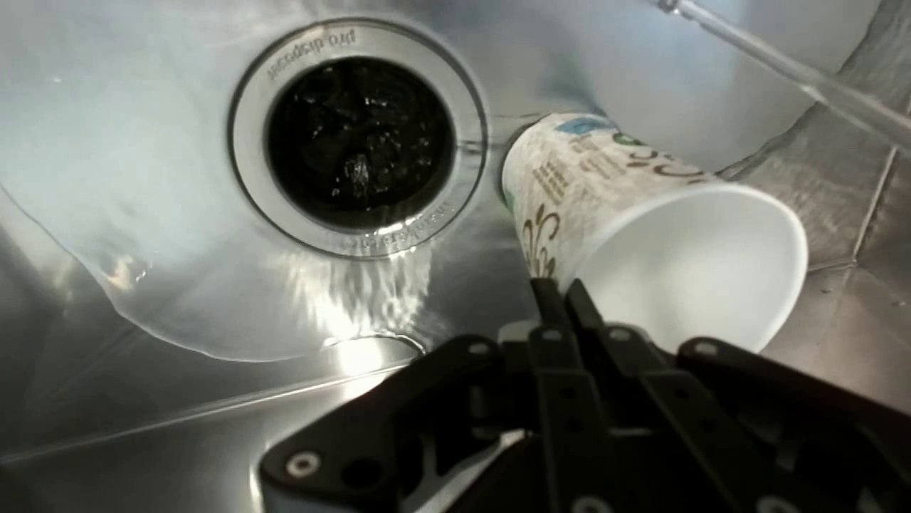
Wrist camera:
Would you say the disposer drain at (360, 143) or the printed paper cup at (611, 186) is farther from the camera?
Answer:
Looks like the disposer drain.
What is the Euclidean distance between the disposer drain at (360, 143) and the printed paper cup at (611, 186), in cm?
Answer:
I get 14.0 centimeters.
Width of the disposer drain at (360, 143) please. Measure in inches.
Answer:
The disposer drain at (360, 143): about 4.6 inches.
